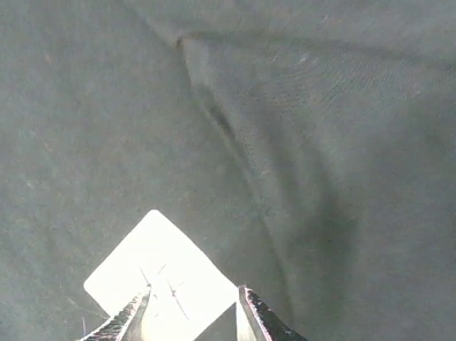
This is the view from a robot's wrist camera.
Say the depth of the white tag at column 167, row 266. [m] 0.191m.
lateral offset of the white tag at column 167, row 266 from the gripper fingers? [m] Left: 0.011m.
